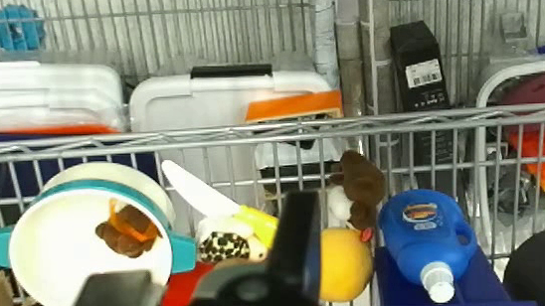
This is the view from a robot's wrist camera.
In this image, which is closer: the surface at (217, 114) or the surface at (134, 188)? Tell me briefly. Going with the surface at (134, 188).
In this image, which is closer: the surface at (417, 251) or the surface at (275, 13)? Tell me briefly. Going with the surface at (417, 251).
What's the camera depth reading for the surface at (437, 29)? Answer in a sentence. That's 122.0 centimeters.
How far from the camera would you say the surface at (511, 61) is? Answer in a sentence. I'd estimate 110.2 centimeters.
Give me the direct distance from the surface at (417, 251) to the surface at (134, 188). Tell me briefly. Roughly 23.0 centimeters.
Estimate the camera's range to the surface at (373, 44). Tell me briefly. Somewhere near 113.0 centimeters.
